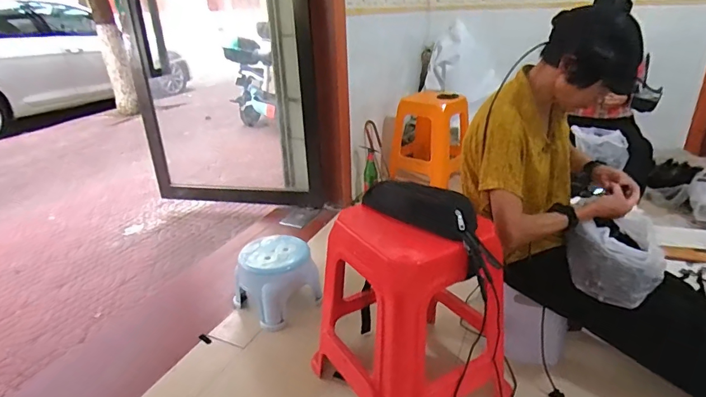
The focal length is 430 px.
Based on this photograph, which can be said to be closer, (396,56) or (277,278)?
(277,278)

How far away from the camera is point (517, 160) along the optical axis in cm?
98.1

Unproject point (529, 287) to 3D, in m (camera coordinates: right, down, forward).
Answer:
(0.440, 0.223, 1.079)

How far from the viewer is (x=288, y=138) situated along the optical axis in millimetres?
2027

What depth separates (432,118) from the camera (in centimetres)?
213.4

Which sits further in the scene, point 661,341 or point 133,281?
point 133,281

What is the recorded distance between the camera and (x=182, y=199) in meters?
2.118

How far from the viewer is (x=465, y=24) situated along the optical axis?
2.567 m

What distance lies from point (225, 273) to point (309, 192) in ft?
2.020

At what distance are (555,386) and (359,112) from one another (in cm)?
177.4

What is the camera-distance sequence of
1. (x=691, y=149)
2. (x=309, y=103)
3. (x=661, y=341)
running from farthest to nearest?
(x=691, y=149) → (x=309, y=103) → (x=661, y=341)

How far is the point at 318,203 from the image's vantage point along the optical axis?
2.032 metres

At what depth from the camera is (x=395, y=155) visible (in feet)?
7.361

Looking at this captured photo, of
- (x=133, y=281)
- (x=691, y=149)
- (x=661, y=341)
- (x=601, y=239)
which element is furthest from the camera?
(x=691, y=149)

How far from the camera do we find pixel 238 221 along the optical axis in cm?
198.6

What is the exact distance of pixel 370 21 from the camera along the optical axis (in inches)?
87.34

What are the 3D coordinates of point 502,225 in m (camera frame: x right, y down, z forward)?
(0.349, 0.062, 1.008)

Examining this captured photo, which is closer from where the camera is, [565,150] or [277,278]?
[565,150]

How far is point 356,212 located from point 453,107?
1.298 m

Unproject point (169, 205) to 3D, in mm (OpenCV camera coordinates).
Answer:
(-887, 34, 2086)

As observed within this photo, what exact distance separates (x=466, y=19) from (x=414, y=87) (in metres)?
0.491

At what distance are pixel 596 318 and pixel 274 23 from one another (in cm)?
166.6

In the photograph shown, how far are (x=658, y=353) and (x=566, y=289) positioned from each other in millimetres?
298
